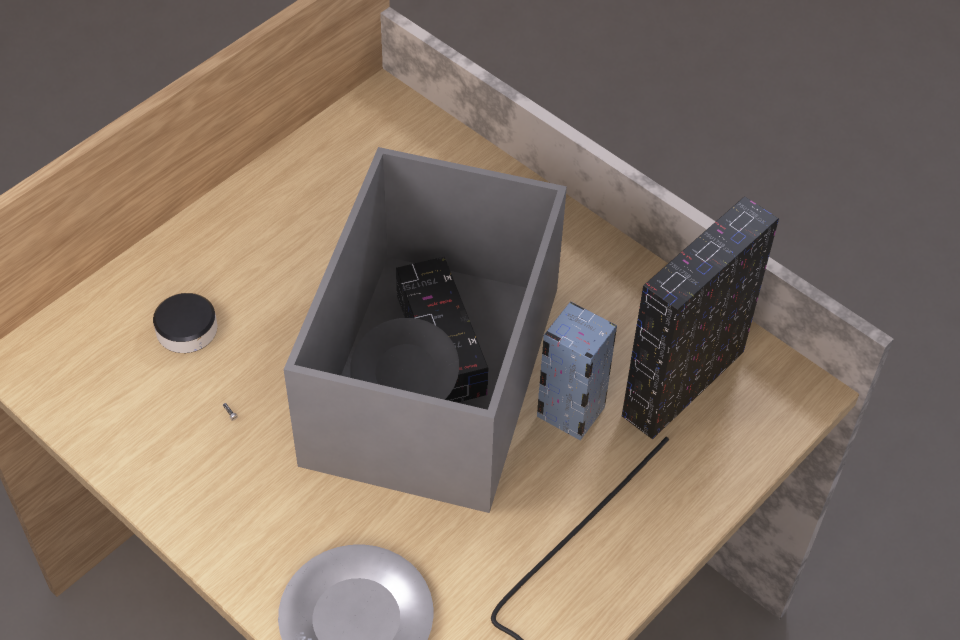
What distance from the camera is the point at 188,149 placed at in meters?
2.194

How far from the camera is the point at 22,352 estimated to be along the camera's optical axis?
6.902 ft

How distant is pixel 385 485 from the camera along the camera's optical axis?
1979 millimetres

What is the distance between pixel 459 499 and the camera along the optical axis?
6.419 ft

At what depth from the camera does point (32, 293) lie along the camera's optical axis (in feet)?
6.932

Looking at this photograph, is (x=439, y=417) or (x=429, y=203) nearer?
(x=439, y=417)

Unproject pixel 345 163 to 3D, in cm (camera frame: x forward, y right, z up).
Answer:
(232.9, -20.5, 23.9)

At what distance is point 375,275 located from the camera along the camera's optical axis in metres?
2.161

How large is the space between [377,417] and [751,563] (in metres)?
0.969

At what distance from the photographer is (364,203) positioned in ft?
6.565

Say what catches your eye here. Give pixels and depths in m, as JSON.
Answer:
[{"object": "can", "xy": [185, 322], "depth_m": 2.096}]

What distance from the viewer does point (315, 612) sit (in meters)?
1.870

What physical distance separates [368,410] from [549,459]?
291mm

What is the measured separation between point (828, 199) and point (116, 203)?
1.639 metres

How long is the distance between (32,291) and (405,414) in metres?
0.617

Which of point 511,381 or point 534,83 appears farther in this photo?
point 534,83

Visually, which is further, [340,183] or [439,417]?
[340,183]

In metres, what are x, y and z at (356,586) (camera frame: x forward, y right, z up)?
(1.893, -0.153, -0.330)
